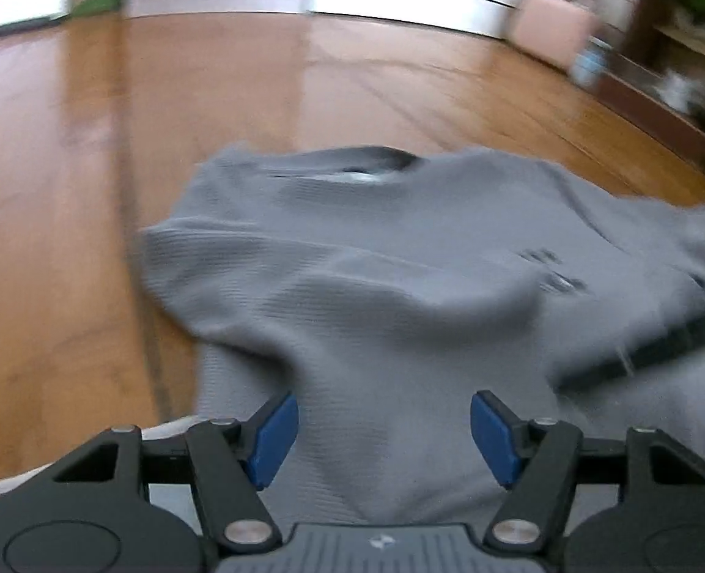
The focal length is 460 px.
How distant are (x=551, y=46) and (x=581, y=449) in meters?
1.27

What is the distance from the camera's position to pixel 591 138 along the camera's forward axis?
0.64 meters

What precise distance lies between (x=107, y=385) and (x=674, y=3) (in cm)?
134.2

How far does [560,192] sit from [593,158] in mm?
207

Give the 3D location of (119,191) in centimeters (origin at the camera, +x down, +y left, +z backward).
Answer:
(-7.4, 18.1, -31.2)

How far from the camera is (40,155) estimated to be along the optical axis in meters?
0.33

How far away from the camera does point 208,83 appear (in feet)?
1.63

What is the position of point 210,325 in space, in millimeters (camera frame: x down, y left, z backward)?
(20, 76, -233)

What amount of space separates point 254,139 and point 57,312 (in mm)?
248

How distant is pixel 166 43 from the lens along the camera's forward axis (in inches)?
24.56

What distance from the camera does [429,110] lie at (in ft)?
1.79

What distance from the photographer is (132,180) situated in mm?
325

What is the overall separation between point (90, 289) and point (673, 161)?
94.7cm

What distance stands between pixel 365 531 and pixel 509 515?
0.02 m

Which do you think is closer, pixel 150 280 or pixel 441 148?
pixel 150 280

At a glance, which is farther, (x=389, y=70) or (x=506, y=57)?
(x=506, y=57)

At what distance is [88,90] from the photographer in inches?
17.69

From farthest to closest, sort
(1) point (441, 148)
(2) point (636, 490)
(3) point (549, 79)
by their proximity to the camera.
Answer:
(3) point (549, 79)
(1) point (441, 148)
(2) point (636, 490)

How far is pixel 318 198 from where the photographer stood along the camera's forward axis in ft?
1.09

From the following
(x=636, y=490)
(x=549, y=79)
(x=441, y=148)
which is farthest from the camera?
(x=549, y=79)

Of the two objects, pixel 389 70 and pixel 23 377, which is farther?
pixel 389 70

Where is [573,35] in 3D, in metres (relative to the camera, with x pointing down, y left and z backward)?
(-0.676, -0.570, -0.962)

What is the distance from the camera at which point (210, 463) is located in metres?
0.08
